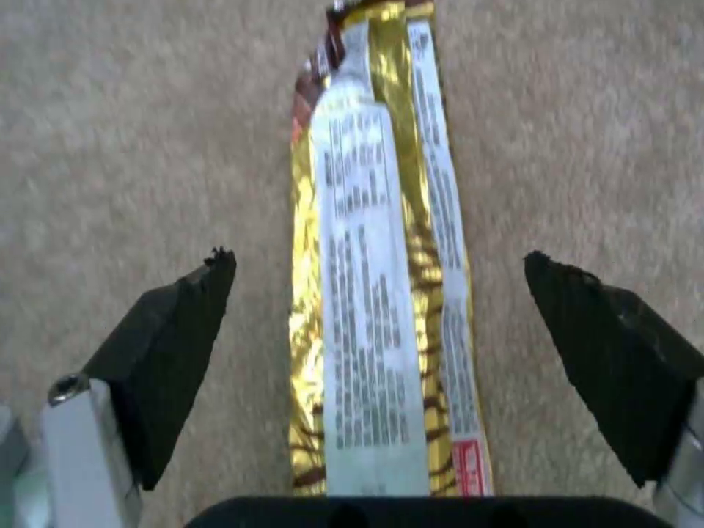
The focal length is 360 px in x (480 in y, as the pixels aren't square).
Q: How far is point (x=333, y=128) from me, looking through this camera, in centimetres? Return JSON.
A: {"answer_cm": 14.5}
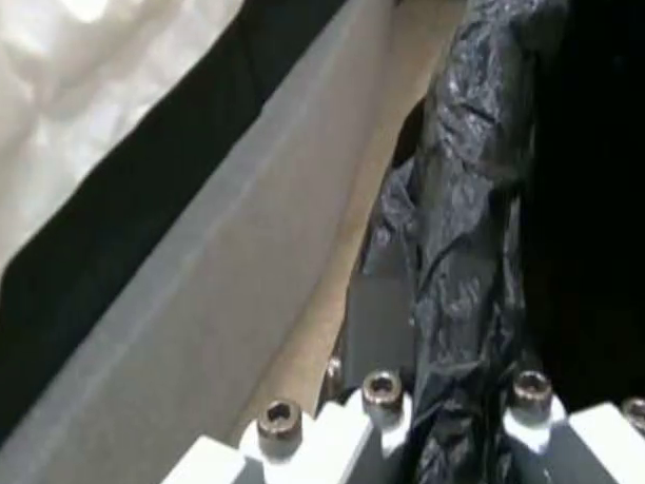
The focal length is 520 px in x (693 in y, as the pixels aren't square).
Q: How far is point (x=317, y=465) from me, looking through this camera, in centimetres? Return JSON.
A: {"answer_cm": 7.9}
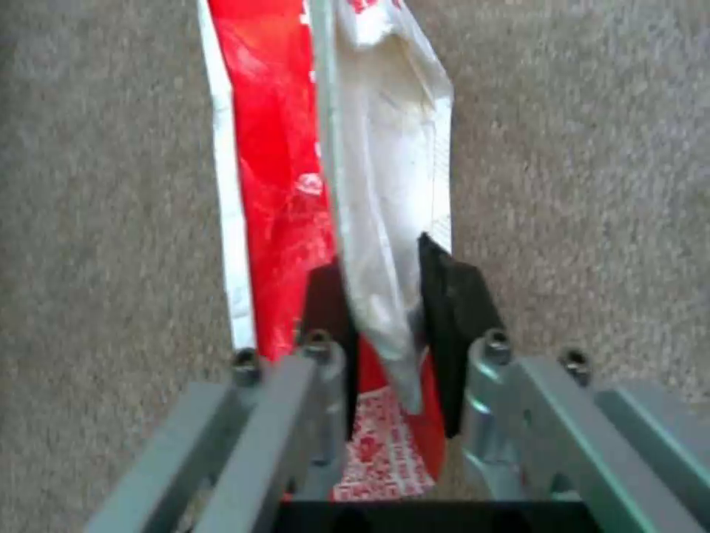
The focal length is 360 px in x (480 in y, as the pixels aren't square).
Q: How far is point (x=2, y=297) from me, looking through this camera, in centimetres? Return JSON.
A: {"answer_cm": 14.9}
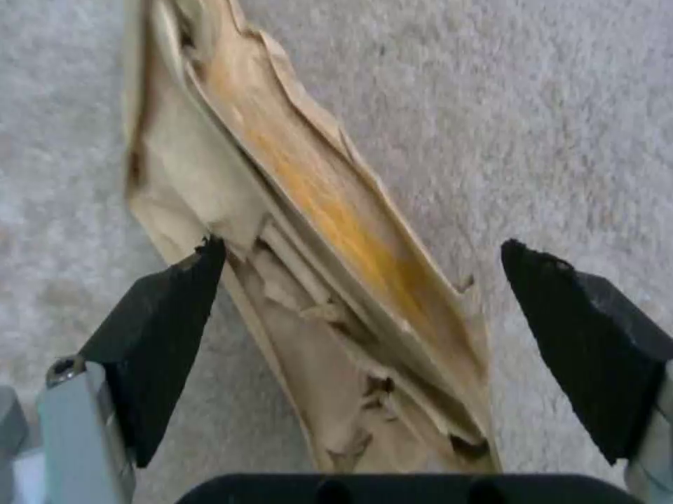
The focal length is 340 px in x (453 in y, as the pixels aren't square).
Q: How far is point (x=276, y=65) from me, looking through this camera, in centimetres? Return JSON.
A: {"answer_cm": 13.1}
